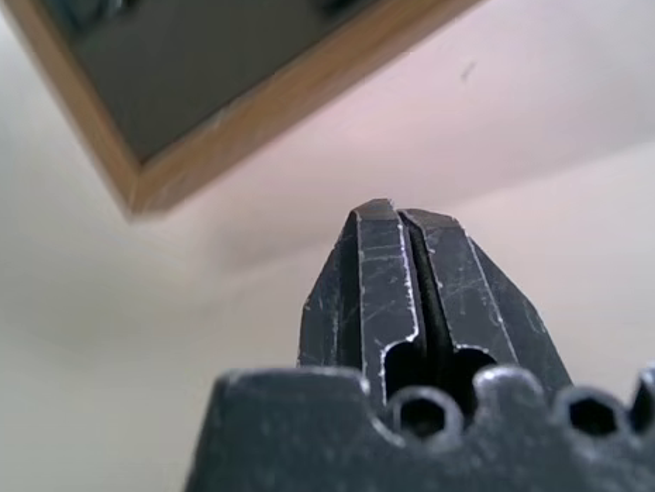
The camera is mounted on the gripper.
camera-to-point (237, 116) distance: 136 mm
point (423, 274) depth value: 75 mm
point (488, 336) ↔ point (592, 171) distance: 134 mm
more distant of point (488, 336) / point (141, 152): Point (141, 152)
Euclidean distance point (237, 116) to point (423, 274): 79 mm
point (592, 171) observed depth: 175 mm
viewer distance to point (171, 199): 150 mm
range point (509, 340) to point (171, 199): 109 mm
